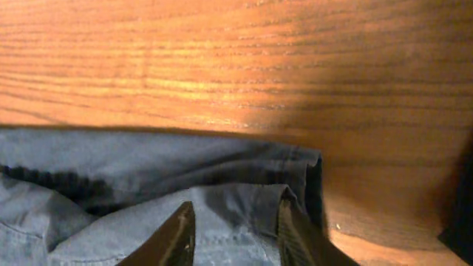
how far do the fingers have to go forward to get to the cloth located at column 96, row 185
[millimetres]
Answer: About 58 mm, forward only.
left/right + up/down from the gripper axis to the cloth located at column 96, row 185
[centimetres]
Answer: Move 9 cm to the left and 3 cm down.
